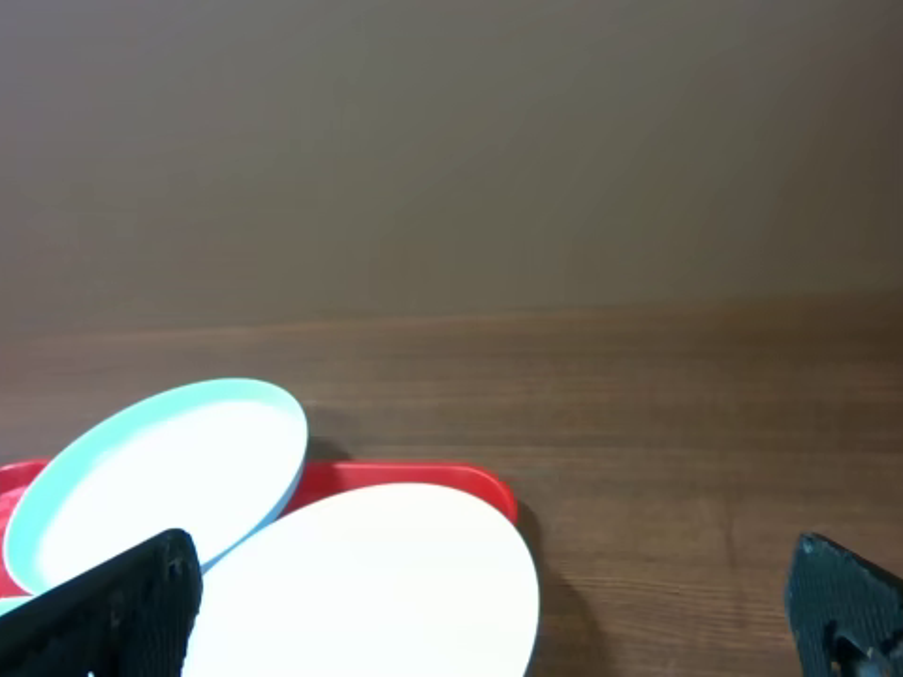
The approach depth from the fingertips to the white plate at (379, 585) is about 15.6 cm.
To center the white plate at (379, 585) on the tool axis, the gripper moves 5.9 cm left and 17.3 cm down.
